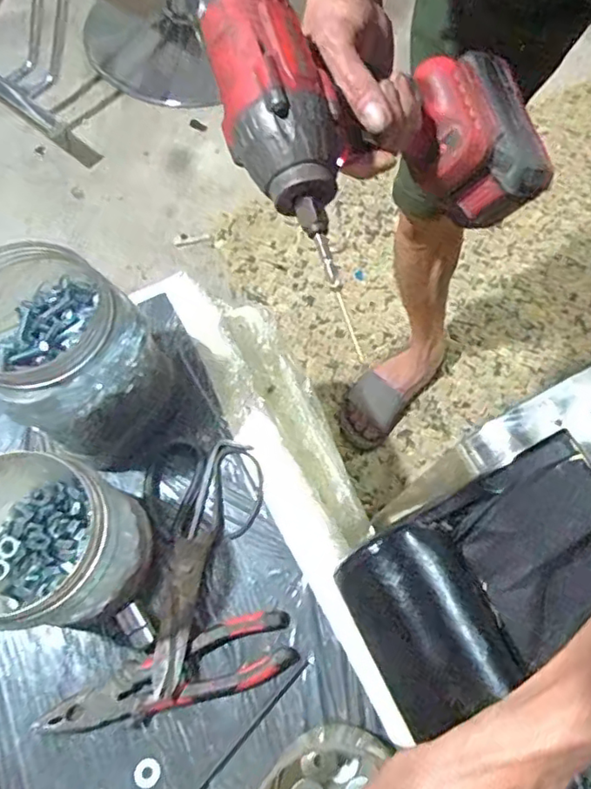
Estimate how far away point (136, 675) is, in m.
0.46
